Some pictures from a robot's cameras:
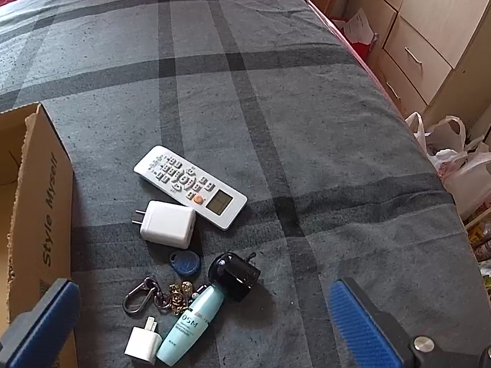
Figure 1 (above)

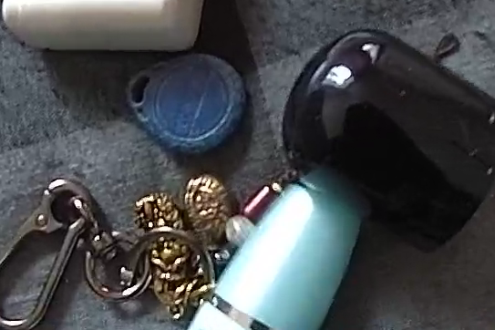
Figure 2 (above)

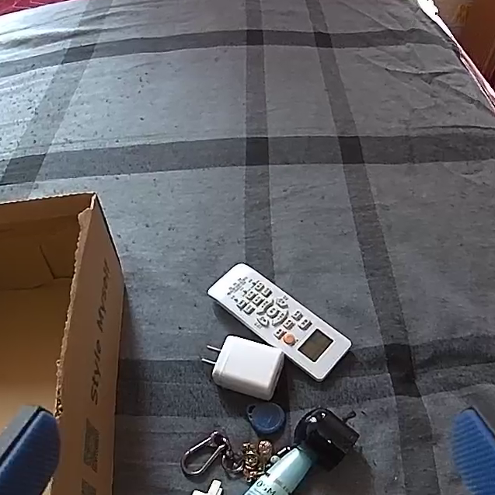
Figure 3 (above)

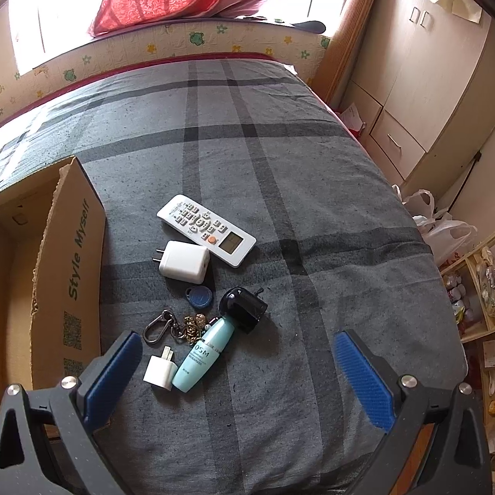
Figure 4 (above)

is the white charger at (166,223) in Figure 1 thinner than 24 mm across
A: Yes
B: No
B
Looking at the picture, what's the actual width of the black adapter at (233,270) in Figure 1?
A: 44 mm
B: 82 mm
A
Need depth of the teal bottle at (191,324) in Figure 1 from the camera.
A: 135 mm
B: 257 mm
B
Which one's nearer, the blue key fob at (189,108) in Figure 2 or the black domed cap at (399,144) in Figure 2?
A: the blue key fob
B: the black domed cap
B
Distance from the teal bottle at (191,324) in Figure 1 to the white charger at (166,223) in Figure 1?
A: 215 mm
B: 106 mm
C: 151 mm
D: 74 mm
B
